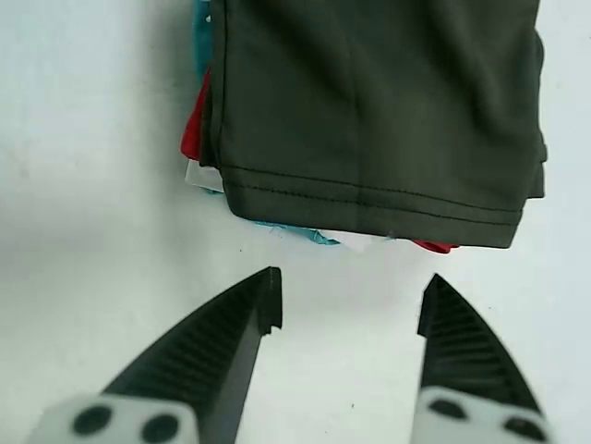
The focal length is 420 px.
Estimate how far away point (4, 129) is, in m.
0.209
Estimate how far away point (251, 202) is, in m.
0.148
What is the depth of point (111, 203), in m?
0.218
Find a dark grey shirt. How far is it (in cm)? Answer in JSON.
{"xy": [378, 101], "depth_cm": 15.0}
